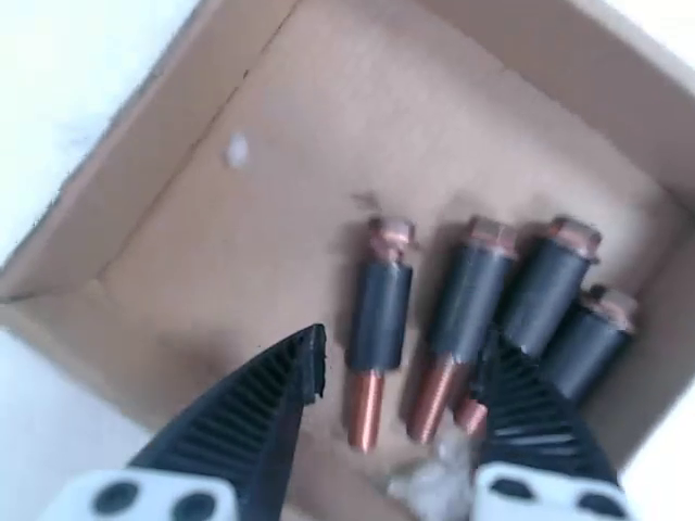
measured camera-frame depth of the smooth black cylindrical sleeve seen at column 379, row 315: 0.163 m.
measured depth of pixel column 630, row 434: 0.146 m.
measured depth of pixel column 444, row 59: 0.175 m.
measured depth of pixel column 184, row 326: 0.179 m.
